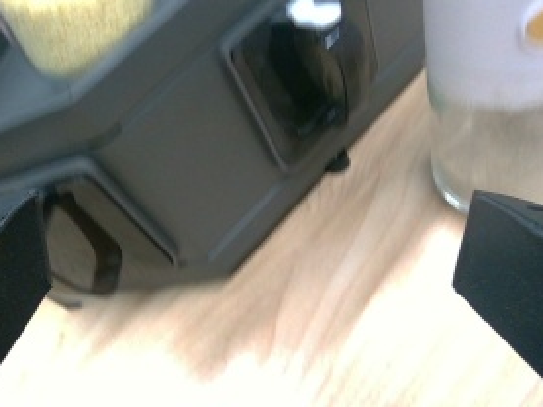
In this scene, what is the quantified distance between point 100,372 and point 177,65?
176mm

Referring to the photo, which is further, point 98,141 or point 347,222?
point 347,222

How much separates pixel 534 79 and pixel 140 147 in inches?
5.31

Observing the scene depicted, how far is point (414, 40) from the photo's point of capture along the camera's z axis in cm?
25.2

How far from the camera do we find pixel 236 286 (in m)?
0.23

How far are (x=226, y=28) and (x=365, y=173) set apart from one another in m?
0.12

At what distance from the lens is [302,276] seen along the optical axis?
22.4 centimetres

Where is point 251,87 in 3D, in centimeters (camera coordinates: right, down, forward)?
(-0.9, -4.9, 17.9)

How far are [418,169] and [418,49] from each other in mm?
74

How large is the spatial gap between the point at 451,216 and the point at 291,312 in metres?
0.09

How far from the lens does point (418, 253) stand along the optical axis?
8.46 inches

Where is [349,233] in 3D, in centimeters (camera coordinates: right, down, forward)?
(4.0, 1.6, 22.9)

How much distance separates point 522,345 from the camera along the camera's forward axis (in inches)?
3.35

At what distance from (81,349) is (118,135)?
15.6 centimetres

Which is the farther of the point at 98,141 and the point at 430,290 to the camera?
the point at 430,290

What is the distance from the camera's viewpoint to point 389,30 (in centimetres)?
23.1

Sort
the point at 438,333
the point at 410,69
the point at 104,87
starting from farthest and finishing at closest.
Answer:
1. the point at 410,69
2. the point at 438,333
3. the point at 104,87

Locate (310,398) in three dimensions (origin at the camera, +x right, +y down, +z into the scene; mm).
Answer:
(17, 87, 193)

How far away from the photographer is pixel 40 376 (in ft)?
0.78

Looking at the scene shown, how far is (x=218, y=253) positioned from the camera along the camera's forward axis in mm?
217

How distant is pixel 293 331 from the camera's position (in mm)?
211

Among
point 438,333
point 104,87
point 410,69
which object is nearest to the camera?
point 104,87
